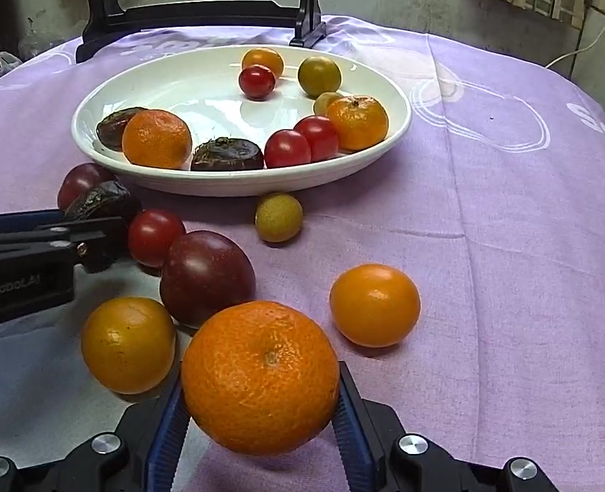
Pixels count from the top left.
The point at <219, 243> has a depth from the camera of 15.2 cm.
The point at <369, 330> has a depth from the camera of 14.5 cm.
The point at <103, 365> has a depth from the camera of 12.0 cm.
